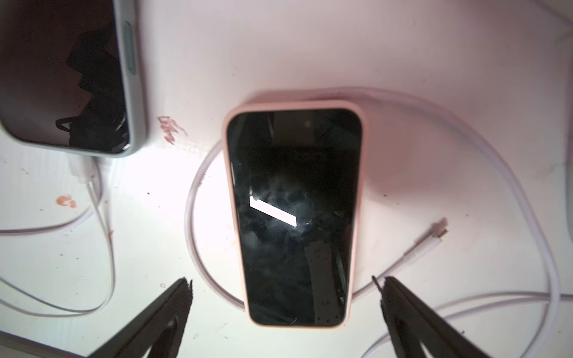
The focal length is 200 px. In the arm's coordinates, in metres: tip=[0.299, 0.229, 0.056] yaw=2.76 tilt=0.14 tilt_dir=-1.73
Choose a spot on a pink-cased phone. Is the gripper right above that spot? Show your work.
Pink-cased phone: pixel (294, 217)
Spot straight below the gripper: (285, 242)
Error right in the image ~ 0.005 m
Error up in the image ~ 0.017 m
Image right, in the arm's axes = (cos(yaw), sin(yaw)) = (cos(2.76), sin(2.76)) = (-0.928, 0.372)
Image up, in the arm's axes = (-sin(yaw), cos(yaw)) = (-0.372, -0.928)
Move = error right * image right + error up * image up = 0.005 * (-0.928, 0.372) + 0.017 * (-0.372, -0.928) = (-0.011, -0.014) m
New position = tip + move = (0.299, 0.229) + (-0.011, -0.014) = (0.288, 0.215) m
Length of the move = sqrt((-0.011)**2 + (-0.014)**2) = 0.018 m
Lined up (within 0.02 m)? 0.018 < 0.02, so yes
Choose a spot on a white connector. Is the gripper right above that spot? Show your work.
White connector: pixel (81, 169)
Spot straight below the gripper: (285, 242)
Error right in the image ~ -0.119 m
Error up in the image ~ 0.044 m
Image right, in the arm's axes = (cos(yaw), sin(yaw)) = (cos(2.76), sin(2.76)) = (-0.928, 0.372)
Image up, in the arm's axes = (-sin(yaw), cos(yaw)) = (-0.372, -0.928)
Move = error right * image right + error up * image up = -0.119 * (-0.928, 0.372) + 0.044 * (-0.372, -0.928) = (0.094, -0.085) m
New position = tip + move = (0.299, 0.229) + (0.094, -0.085) = (0.393, 0.144) m
Length of the move = sqrt(0.094**2 + (-0.085)**2) = 0.127 m
Lined up (within 0.02 m)? 0.127 >= 0.02, so no
